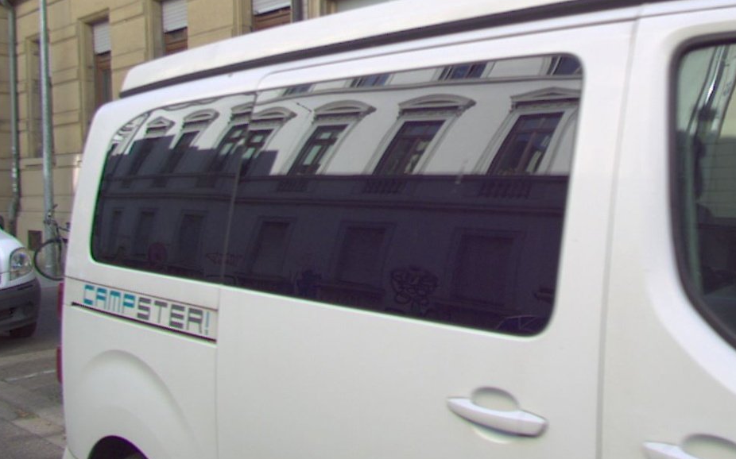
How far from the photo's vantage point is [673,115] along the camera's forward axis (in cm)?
133

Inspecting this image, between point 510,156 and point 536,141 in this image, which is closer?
point 536,141

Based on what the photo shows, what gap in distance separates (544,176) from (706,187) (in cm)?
26

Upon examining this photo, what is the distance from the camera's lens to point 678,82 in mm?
1331

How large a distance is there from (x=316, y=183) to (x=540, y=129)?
2.75ft

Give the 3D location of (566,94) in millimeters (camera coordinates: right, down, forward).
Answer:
(324, -214, 1258)

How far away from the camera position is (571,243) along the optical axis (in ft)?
8.94

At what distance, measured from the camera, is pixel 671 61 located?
1337 millimetres

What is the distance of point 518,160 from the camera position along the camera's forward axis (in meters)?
1.32

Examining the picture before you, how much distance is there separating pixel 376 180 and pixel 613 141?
0.54 m

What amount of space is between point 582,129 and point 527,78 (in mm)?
154

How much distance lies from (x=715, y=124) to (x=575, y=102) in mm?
305

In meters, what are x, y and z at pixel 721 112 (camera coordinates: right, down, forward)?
(0.60, -0.19, 1.28)

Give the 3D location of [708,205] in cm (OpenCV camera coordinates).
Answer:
(57, -4, 127)

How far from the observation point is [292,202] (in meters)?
2.39

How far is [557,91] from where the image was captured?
58.5 inches

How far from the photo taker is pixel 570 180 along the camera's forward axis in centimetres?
148

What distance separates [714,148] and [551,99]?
0.33m

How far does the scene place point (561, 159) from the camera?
128 cm
